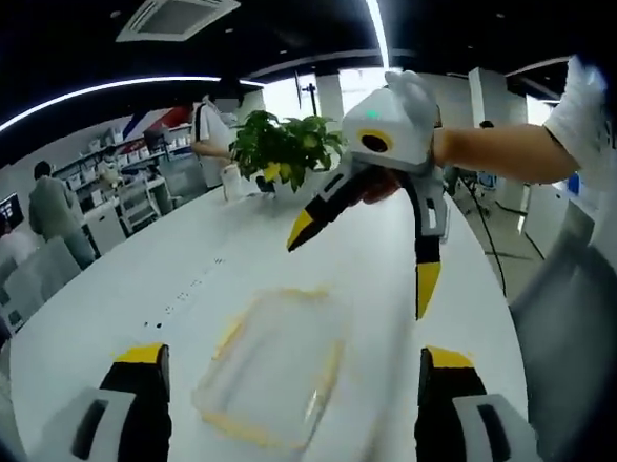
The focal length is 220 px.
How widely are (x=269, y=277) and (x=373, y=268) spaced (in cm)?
19.9

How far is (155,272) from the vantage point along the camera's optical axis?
457 mm

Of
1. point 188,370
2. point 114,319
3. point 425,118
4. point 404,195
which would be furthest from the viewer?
point 404,195

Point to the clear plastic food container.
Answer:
(267,369)

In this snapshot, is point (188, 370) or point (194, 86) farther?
point (194, 86)

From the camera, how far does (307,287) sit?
1.239ft

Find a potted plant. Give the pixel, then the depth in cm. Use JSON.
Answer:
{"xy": [279, 148], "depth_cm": 61.2}

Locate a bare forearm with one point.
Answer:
[499, 154]

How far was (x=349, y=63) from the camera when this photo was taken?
425.4 centimetres

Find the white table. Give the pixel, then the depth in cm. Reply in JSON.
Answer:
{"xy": [111, 321], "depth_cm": 29.6}

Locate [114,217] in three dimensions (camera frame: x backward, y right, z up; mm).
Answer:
(-1891, -2298, 212)

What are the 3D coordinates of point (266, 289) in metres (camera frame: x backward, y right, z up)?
(-0.380, -0.074, -0.103)

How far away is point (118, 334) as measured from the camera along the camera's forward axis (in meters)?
0.269

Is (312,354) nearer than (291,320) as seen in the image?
Yes

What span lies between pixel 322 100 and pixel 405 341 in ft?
19.369

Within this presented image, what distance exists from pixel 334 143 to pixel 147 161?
17.326 ft

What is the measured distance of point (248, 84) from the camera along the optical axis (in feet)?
16.643

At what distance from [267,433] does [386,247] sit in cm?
41.3

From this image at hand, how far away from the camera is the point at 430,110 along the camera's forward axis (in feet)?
0.457

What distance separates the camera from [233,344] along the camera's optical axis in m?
0.272

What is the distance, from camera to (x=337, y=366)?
0.233 metres
